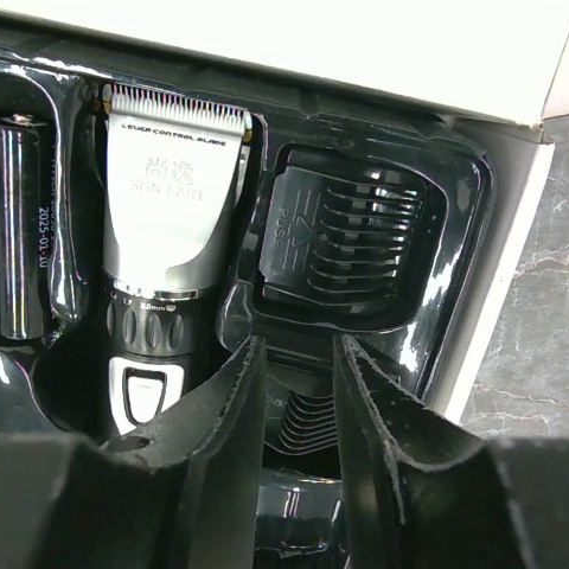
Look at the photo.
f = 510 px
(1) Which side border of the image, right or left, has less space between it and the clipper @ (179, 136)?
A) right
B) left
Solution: B
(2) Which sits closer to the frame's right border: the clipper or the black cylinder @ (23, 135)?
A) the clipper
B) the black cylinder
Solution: A
